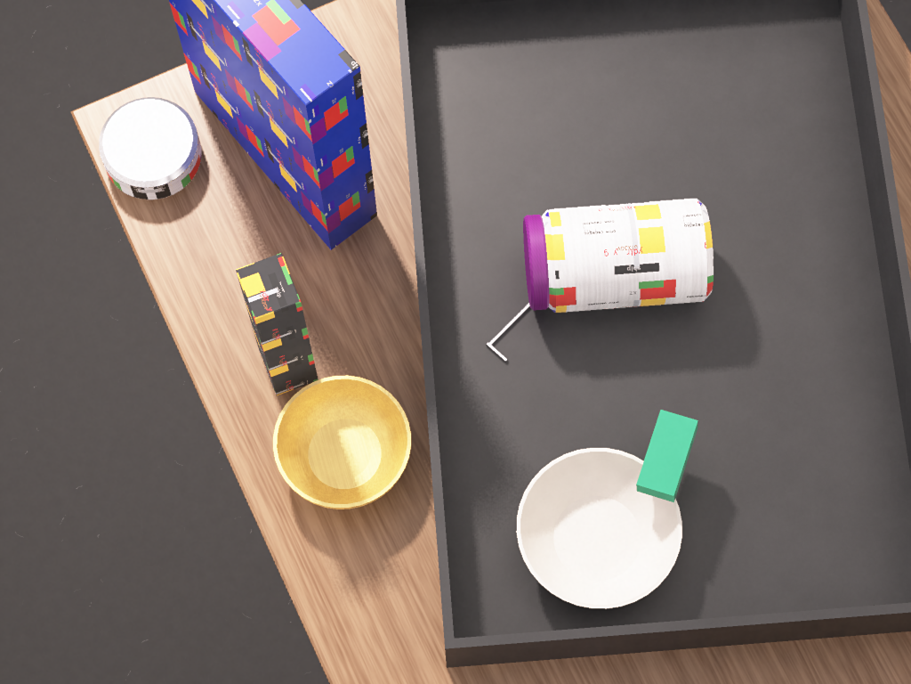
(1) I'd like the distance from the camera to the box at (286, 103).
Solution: Roughly 1.6 m from the viewpoint.
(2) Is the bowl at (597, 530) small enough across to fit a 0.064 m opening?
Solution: No
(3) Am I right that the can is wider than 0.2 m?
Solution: No
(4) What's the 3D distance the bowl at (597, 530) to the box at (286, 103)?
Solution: Around 0.4 m, point to point.
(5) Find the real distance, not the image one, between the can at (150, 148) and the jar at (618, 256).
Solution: approx 0.4 m
